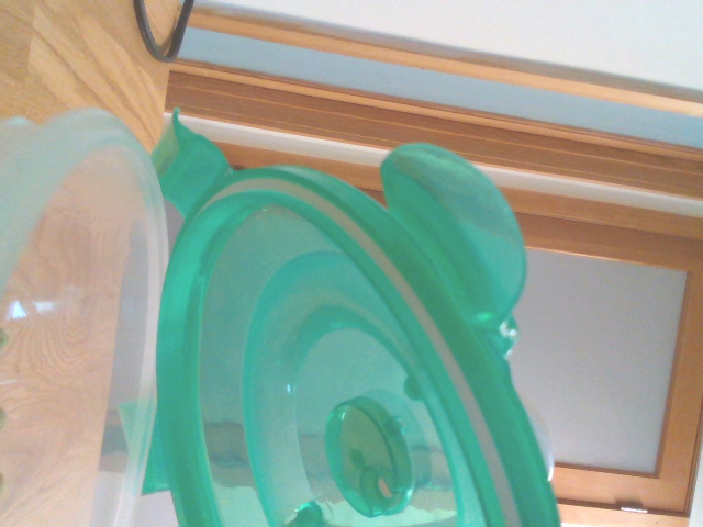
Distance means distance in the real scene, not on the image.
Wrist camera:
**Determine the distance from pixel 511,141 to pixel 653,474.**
Approx. 1.192 metres

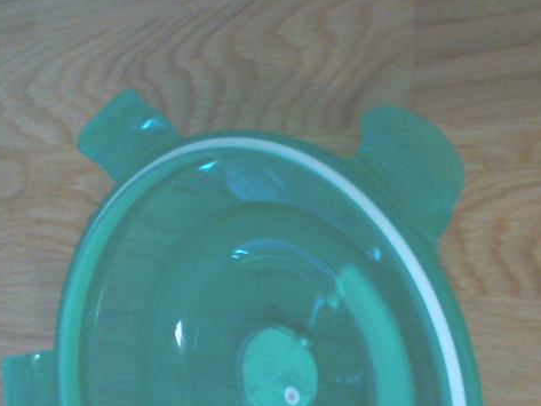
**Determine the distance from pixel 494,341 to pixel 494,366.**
Approx. 0.007 metres

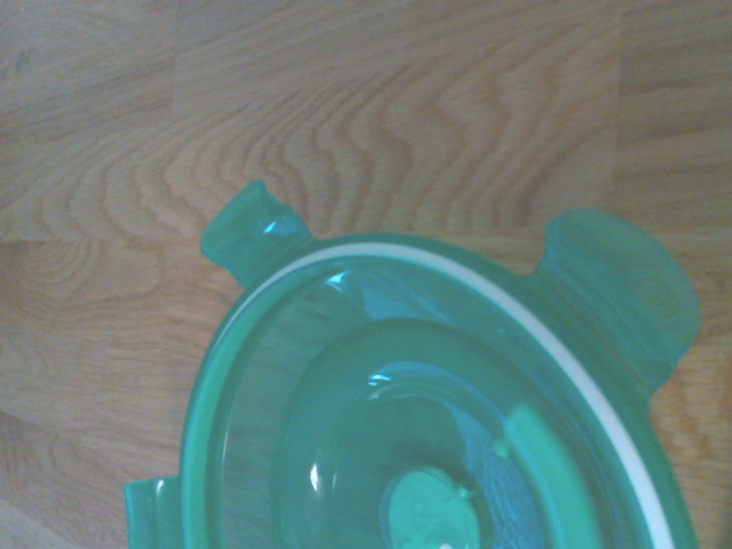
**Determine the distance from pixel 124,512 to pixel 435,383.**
Approx. 0.194 metres

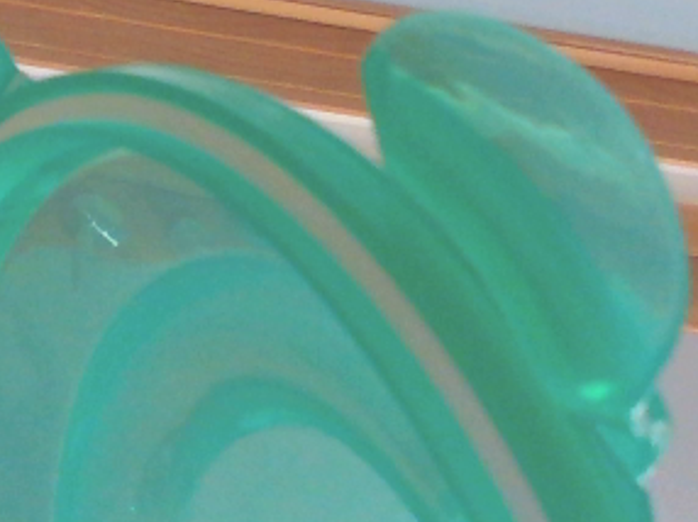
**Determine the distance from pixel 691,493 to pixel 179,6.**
Approx. 1.009 metres

